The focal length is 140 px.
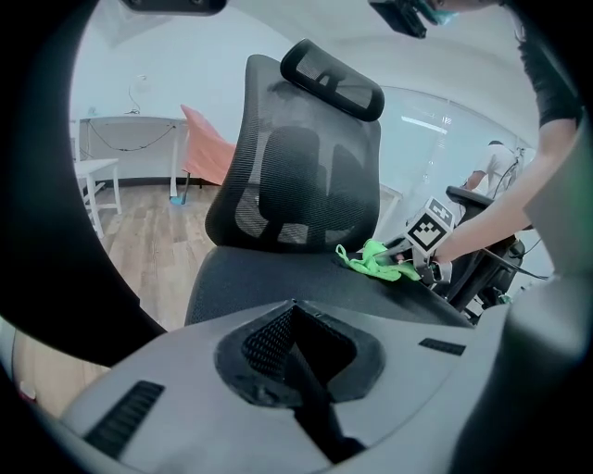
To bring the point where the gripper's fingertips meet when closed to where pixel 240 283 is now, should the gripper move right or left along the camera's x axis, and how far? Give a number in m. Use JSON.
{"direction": "left", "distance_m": 0.085}

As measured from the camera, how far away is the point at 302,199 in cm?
32.7

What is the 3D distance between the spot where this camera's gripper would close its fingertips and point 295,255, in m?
0.225

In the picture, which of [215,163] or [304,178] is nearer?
[304,178]

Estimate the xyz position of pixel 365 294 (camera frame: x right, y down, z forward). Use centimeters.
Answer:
(14.5, 12.5, 25.5)

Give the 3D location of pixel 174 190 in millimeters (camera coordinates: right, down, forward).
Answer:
(-1305, -478, 1211)

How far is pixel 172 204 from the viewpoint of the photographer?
3.610 feet

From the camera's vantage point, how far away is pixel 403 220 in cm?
165.7

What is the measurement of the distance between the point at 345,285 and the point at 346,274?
0.144ft

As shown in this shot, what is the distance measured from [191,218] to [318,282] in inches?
47.47

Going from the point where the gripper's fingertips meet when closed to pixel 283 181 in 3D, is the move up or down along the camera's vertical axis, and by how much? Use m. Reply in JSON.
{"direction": "up", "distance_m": 0.167}

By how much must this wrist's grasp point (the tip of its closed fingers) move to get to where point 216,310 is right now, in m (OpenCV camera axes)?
(-0.096, 0.033, 0.024)

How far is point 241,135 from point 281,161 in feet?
0.320

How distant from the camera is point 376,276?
0.318 meters

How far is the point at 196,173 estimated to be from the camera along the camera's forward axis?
104.5 centimetres

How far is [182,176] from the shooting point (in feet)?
4.833

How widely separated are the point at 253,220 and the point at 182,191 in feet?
5.589

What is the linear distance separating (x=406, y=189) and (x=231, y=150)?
84.05 inches

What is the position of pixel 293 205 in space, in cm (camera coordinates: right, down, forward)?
(-0.3, -6.6, 32.3)

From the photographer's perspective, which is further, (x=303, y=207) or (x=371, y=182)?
(x=371, y=182)

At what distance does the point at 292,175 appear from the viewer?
11.78 inches

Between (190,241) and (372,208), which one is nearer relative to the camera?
(372,208)

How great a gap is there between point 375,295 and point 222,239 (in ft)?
1.153

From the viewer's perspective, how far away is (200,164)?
1.011 metres

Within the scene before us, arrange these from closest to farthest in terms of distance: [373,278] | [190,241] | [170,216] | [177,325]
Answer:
[373,278] < [177,325] < [190,241] < [170,216]

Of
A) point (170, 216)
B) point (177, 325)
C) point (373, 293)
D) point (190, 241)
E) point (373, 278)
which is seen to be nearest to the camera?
point (373, 293)

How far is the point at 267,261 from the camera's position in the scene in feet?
0.848
